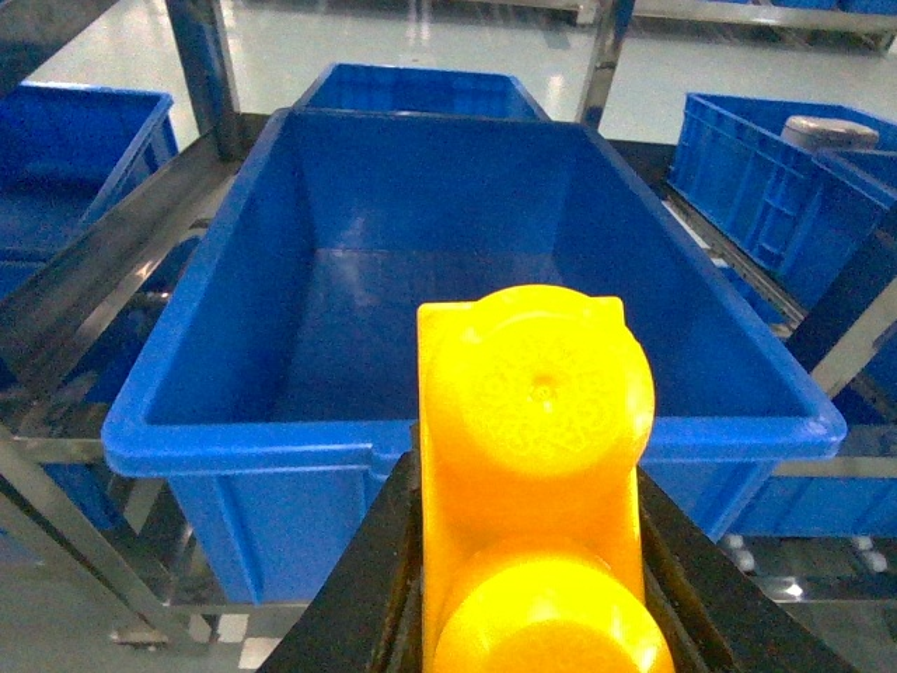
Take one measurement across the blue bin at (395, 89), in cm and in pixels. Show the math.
True size ≈ 33.9 cm
Endpoints: (311, 85), (531, 96)
Size in the image = √((531 - 311)² + (96 - 85)²) = 220 px
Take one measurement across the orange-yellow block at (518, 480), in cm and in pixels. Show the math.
True size ≈ 2.8 cm
Endpoints: (424, 482), (634, 478)
Size in the image = √((634 - 424)² + (482 - 478)²) = 210 px
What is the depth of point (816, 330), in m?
0.419
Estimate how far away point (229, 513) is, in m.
0.271
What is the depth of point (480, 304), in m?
0.072
